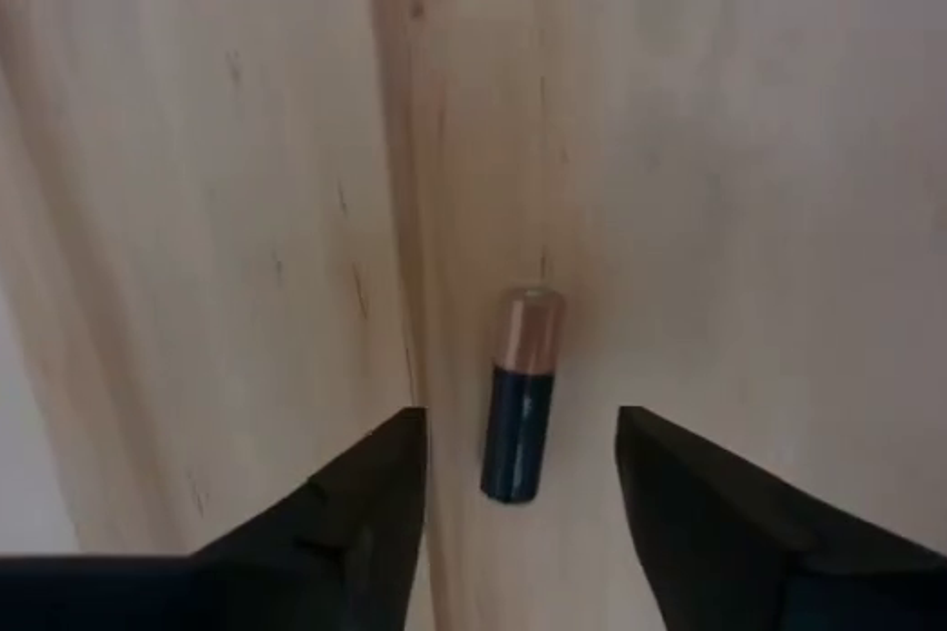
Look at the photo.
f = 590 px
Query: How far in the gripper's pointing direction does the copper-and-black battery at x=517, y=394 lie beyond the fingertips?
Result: Around 20 mm to go.
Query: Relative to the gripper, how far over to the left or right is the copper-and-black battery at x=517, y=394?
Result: 2 mm right to line up with the copper-and-black battery at x=517, y=394.
